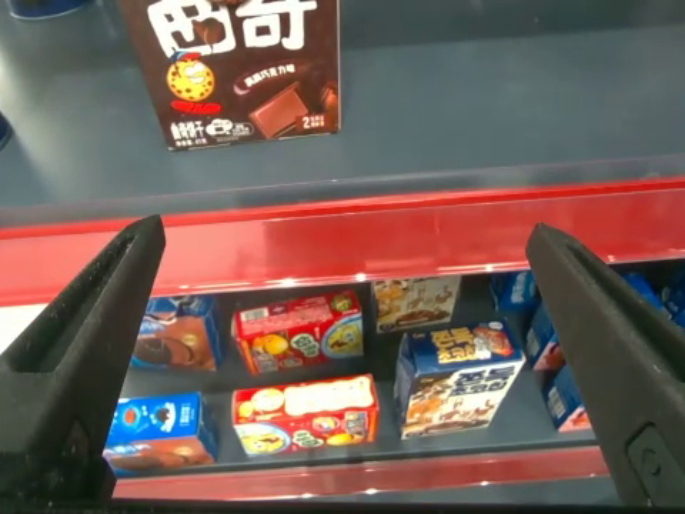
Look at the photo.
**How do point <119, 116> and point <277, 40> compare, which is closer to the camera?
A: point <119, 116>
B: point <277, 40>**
B

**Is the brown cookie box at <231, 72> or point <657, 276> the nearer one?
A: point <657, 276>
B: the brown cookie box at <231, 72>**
B

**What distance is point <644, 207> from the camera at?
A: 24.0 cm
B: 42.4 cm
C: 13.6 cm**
A

